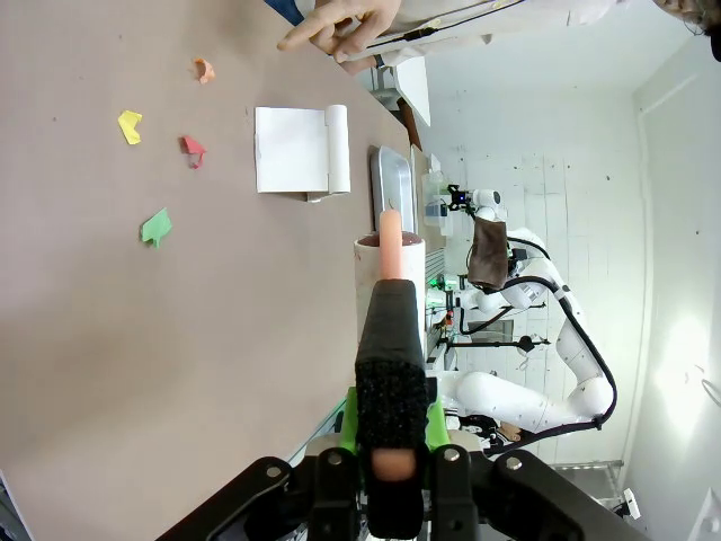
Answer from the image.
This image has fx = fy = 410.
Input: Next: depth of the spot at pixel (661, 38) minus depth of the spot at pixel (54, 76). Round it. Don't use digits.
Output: one hundred eighty-eight centimetres
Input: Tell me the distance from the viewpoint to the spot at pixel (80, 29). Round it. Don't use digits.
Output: twenty-one centimetres
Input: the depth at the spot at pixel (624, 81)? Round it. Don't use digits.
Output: two hundred ninety-four centimetres
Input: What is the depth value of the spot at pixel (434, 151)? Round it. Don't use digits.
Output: three hundred eighty-nine centimetres
